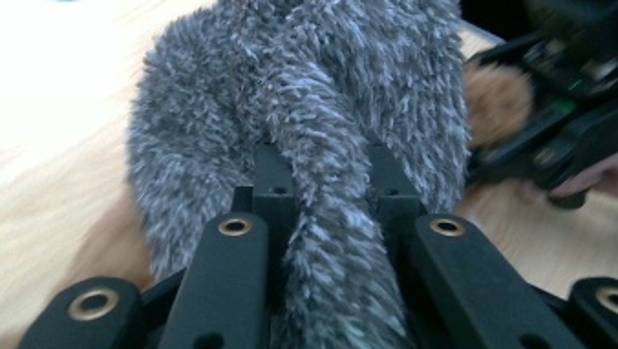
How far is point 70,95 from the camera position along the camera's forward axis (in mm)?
285

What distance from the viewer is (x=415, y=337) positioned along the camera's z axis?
0.072m

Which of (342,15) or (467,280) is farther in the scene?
(342,15)

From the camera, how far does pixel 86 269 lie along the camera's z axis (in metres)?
0.220

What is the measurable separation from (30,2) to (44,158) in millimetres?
175

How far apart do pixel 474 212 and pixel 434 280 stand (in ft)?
0.786

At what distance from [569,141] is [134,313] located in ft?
0.606

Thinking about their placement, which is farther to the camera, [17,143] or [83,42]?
[83,42]

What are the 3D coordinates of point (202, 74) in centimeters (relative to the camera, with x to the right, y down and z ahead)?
(-3.9, -3.7, 14.4)

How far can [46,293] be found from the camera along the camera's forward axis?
21.0 centimetres

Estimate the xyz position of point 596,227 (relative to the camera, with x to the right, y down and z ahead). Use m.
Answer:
(0.211, 0.039, 0.296)

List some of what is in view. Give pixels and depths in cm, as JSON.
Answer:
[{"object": "fuzzy grey cloth", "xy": [309, 92], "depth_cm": 10.1}]

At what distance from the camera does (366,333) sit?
0.228ft

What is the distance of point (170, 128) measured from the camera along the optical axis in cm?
14.0

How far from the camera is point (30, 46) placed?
0.306 metres

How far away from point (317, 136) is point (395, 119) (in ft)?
0.107

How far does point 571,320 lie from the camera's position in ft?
0.210

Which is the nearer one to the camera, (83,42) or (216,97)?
(216,97)
